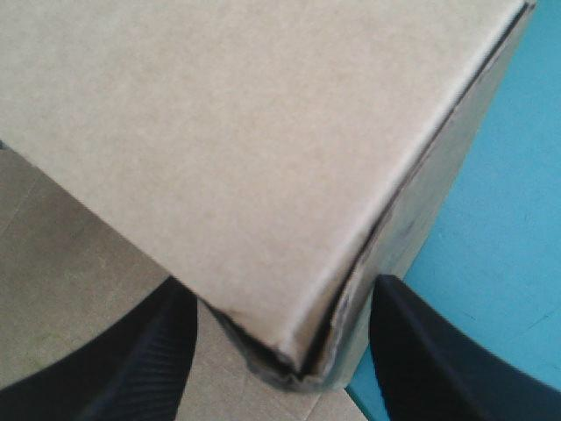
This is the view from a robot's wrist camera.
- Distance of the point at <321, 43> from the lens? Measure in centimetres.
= 9.6
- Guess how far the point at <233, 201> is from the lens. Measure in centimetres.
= 8.8
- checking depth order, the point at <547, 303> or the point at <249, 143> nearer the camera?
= point at <249, 143>
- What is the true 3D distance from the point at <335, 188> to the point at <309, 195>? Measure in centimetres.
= 0.5
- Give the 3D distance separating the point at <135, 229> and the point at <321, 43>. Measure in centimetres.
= 5.6
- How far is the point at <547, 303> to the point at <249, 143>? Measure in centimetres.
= 22.0
